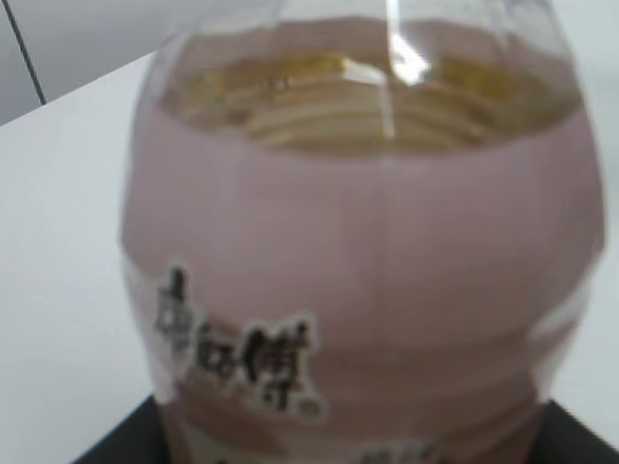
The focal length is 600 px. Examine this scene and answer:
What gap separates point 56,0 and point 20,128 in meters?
0.14

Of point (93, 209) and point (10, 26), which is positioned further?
point (10, 26)

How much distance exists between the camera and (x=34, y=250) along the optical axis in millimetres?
326

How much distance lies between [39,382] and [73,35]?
38.5 centimetres

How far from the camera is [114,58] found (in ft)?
1.91

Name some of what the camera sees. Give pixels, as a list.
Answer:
- bottle (367, 256)

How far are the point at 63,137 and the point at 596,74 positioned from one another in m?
0.39

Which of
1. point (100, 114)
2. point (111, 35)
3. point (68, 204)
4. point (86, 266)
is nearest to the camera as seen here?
point (86, 266)

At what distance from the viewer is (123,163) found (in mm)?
392

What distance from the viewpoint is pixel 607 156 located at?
1.149ft

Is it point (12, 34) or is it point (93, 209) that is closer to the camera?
point (93, 209)

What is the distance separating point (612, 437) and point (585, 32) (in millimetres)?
393

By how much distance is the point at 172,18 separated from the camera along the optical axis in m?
0.57

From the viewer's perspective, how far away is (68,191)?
1.214 ft

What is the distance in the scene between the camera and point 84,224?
0.34m

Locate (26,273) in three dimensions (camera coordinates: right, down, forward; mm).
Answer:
(-144, 21, 312)

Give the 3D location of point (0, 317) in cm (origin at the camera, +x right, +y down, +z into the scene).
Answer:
(-14.4, 4.0, 28.7)

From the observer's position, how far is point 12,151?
417 millimetres
